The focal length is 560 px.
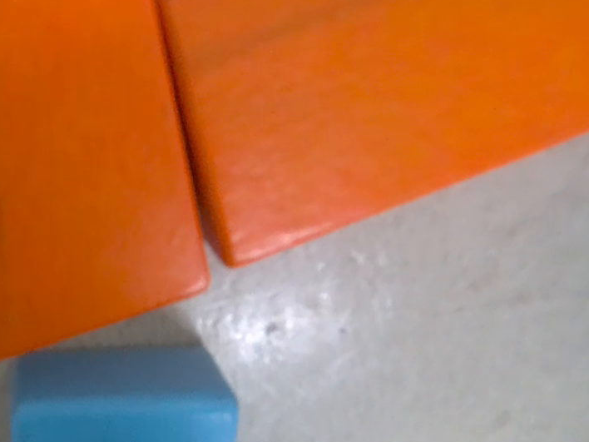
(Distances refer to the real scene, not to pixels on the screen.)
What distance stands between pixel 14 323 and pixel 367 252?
5.1 cm

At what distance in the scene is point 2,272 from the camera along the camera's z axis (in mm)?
60

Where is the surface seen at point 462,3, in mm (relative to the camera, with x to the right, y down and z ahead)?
(17, -22, 74)

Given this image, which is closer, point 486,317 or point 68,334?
point 68,334

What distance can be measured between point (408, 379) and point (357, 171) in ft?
0.129

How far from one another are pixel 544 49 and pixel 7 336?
0.071m

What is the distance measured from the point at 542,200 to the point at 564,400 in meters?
0.035

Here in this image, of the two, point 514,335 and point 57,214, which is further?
point 514,335

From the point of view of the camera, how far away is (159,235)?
0.066 meters

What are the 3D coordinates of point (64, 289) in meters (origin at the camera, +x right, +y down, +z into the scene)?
(-0.028, 0.008, 0.063)

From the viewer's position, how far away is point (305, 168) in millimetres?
70

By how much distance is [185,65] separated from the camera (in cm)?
6.3

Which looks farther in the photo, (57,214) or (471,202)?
(471,202)

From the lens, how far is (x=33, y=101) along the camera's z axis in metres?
0.057

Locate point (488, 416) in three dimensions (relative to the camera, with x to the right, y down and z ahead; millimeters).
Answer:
(31, 32, 105)

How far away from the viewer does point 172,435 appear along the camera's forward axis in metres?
0.069

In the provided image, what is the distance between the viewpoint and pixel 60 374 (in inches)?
2.66

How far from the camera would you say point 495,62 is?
0.077 m

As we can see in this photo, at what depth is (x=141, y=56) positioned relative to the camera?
2.41 inches

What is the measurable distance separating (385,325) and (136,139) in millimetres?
49

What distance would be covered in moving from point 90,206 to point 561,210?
2.80 inches
